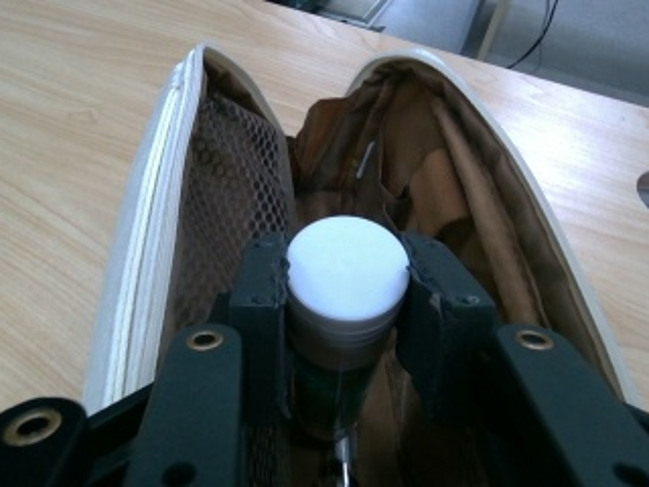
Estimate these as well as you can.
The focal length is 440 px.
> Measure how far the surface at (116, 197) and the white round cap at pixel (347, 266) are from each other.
Roughly 18.9 cm.
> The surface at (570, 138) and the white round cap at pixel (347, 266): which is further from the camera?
The surface at (570, 138) is deeper.
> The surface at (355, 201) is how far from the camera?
It's 22.1 cm away.
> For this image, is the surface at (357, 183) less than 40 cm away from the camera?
Yep
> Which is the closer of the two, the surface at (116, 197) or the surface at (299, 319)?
The surface at (299, 319) is closer.
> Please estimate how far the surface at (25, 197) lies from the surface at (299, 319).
About 21.7 cm.
